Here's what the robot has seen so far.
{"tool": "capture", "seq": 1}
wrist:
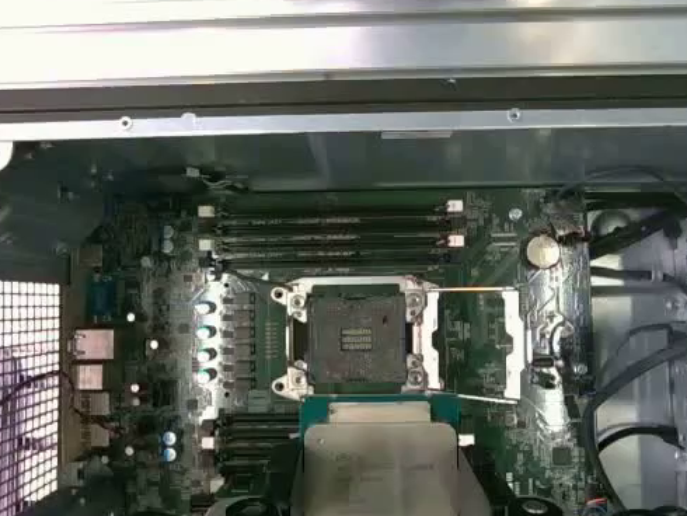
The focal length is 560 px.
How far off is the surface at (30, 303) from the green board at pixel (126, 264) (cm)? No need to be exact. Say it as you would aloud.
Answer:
Seven centimetres
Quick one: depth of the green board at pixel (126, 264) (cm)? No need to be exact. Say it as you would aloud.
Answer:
Thirty-four centimetres
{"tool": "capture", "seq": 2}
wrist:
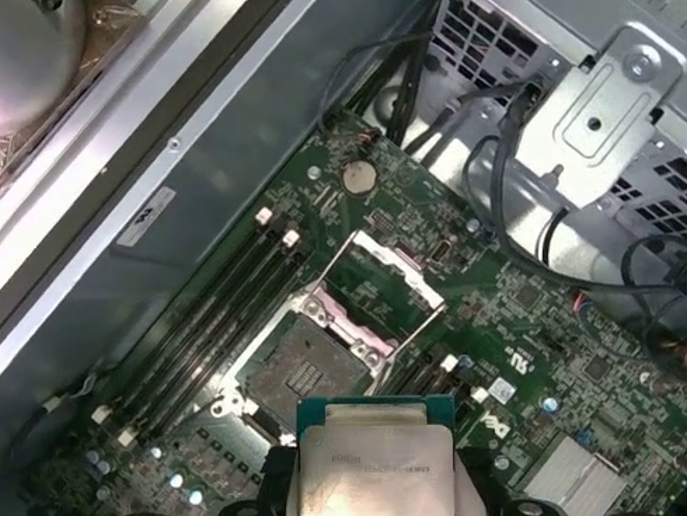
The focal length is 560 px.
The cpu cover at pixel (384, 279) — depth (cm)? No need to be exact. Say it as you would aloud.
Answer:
Thirty-three centimetres
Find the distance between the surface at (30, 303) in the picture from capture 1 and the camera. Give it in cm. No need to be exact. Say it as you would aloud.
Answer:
Twenty-eight centimetres
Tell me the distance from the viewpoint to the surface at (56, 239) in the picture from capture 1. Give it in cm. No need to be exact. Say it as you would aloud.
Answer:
Twenty-seven centimetres
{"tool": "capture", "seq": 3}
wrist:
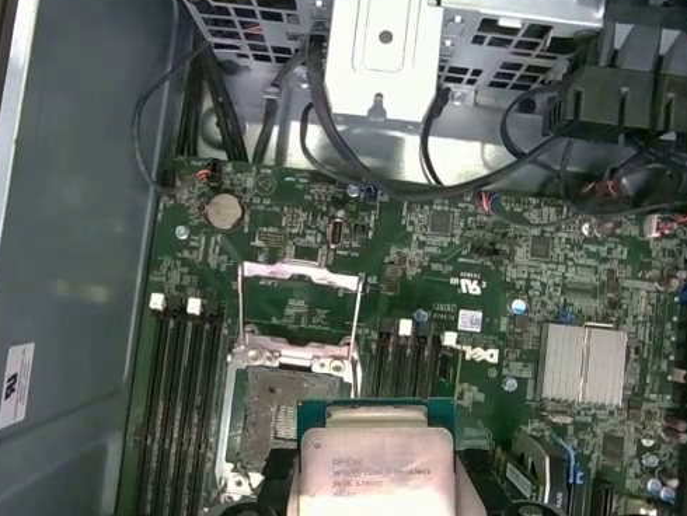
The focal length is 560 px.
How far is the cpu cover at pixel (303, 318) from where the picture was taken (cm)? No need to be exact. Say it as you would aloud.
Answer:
Thirty-two centimetres
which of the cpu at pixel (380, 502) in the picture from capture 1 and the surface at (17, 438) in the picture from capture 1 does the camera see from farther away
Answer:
The surface at (17, 438) in the picture from capture 1
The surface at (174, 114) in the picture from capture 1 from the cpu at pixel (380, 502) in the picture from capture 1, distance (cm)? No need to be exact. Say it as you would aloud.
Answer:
Fifteen centimetres
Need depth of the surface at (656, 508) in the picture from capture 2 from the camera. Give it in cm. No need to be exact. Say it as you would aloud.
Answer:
Thirty-two centimetres
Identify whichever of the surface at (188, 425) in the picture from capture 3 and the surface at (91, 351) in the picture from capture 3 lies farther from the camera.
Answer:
The surface at (188, 425) in the picture from capture 3
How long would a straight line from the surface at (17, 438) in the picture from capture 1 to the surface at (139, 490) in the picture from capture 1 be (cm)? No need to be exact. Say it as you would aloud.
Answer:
Nine centimetres
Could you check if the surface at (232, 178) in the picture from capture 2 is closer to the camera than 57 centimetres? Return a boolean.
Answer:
True
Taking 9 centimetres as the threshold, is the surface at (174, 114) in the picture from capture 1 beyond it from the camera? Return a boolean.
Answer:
True
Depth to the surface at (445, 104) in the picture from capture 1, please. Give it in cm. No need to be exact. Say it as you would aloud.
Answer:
Twenty centimetres
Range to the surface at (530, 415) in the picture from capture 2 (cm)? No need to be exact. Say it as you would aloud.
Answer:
Thirty-three centimetres
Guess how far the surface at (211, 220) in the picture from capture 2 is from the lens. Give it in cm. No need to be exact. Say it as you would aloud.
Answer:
Thirty centimetres
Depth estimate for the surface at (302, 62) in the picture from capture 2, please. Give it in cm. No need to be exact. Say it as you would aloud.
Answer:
Twenty-four centimetres
